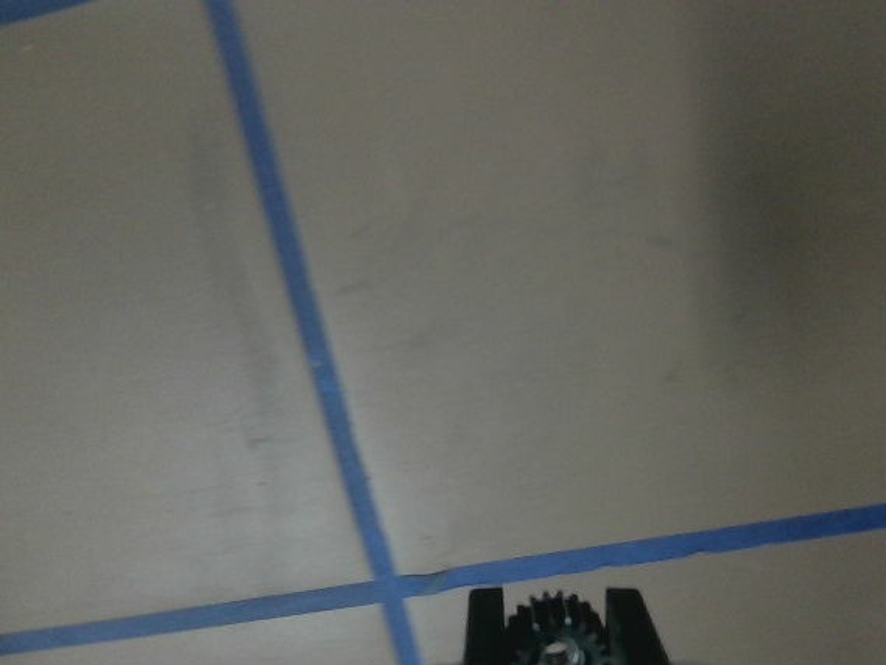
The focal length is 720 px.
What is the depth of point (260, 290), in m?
0.267
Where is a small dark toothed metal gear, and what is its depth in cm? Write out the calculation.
Location: (555, 631)
Edge pixels: (511, 655), (604, 645)
Apparent size = √((604 − 511)² + (655 − 645)²) = 94 px
True size ≈ 1.7 cm
Distance from the camera = focal length × true size / apparent size = 720 × 1.7 / 94 = 13.0 cm
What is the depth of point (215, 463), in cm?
28.4
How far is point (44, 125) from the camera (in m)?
0.258
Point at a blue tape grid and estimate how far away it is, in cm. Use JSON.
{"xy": [390, 587], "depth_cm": 29.1}
